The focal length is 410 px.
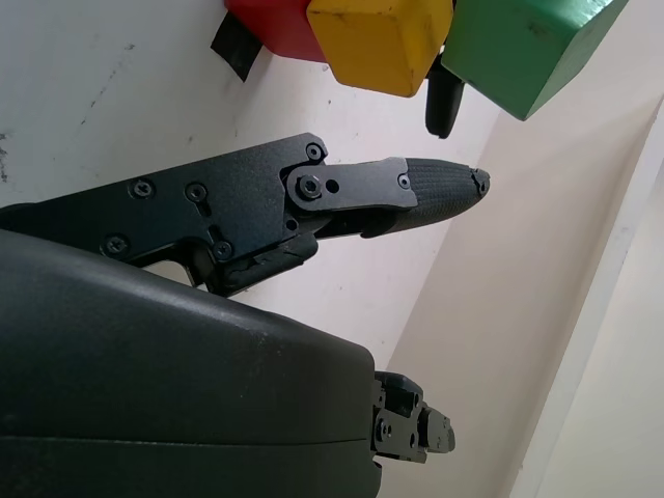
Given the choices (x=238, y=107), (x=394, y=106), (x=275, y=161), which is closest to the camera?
(x=275, y=161)

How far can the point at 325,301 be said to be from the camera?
1.246 ft

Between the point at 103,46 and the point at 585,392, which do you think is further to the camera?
the point at 585,392

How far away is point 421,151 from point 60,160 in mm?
355

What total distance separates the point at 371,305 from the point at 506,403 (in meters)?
0.185

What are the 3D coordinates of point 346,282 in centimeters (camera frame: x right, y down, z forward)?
(0.5, 3.2, 40.1)

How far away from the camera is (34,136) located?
6.12 inches

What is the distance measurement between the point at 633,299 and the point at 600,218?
0.468 feet

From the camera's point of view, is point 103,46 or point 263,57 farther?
point 263,57

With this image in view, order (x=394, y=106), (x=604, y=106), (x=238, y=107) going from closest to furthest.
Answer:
(x=238, y=107) < (x=394, y=106) < (x=604, y=106)

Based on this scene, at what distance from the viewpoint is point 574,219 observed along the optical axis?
1.601ft

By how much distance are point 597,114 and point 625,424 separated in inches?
15.41

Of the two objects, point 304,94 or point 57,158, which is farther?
point 304,94

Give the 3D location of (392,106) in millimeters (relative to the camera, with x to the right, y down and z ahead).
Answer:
(47, -131, 370)

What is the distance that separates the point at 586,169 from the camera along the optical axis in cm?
50.2

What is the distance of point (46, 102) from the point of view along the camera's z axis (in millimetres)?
155

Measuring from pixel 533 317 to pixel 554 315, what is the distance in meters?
0.022

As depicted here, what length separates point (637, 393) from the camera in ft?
1.650

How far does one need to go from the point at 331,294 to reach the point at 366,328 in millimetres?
105

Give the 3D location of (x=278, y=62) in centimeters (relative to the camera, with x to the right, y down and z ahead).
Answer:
(-3.8, -11.3, 24.6)

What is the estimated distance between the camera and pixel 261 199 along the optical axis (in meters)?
0.086

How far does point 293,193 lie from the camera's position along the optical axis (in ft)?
0.293

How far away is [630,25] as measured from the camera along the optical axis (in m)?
0.539
